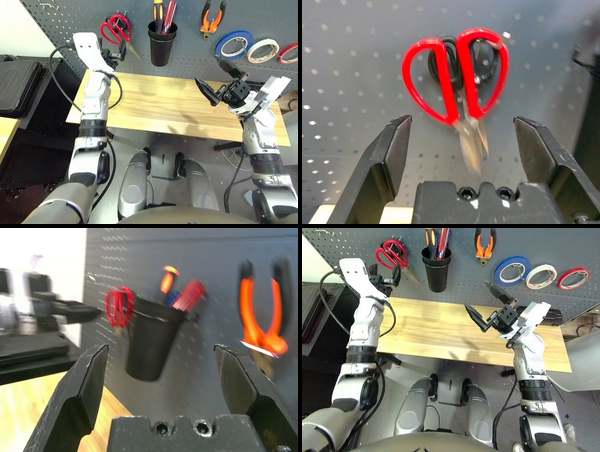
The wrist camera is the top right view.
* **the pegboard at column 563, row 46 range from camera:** 19 cm.
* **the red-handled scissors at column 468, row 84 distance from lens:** 17 cm.
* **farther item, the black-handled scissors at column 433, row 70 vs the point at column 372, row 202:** The black-handled scissors at column 433, row 70.
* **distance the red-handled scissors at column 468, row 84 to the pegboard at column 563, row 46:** 11 cm.
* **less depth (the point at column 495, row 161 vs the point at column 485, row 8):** The point at column 485, row 8.
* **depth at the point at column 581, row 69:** 20 cm.
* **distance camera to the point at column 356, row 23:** 18 cm.
